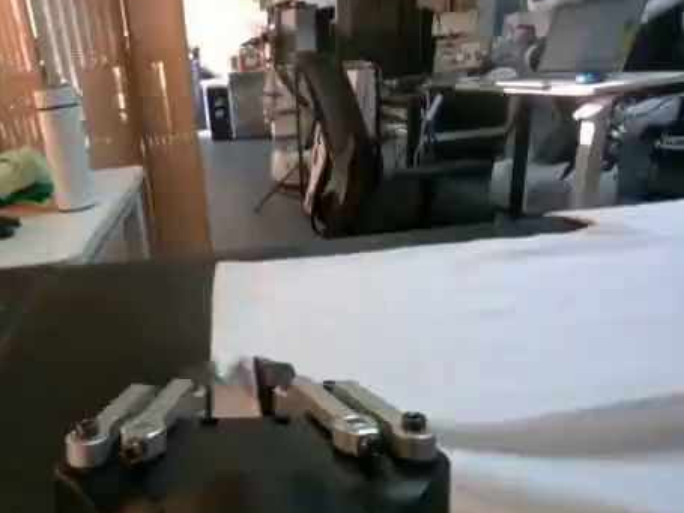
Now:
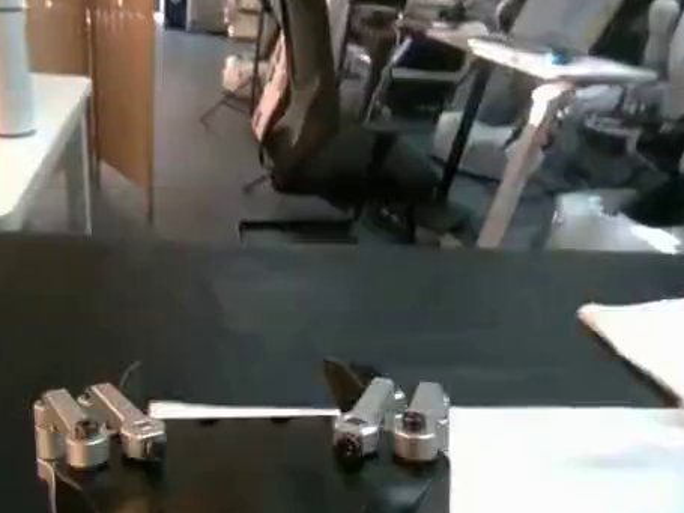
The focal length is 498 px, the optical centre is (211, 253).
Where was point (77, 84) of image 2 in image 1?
[130, 170]
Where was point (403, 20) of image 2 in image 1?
[432, 83]
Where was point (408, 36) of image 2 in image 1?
[437, 94]
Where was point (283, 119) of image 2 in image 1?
[328, 186]
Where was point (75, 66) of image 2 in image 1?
hidden
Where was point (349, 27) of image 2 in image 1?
[379, 97]
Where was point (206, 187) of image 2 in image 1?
hidden
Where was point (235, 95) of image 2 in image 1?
[285, 183]
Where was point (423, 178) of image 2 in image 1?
[478, 215]
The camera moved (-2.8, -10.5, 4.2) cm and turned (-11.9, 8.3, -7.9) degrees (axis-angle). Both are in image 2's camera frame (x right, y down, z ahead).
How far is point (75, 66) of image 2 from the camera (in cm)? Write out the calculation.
In image 1: hidden, so can't triangulate
Depth ≈ 211.8 cm
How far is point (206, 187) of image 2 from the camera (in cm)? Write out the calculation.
In image 1: hidden, so can't triangulate
Depth ≈ 249.1 cm
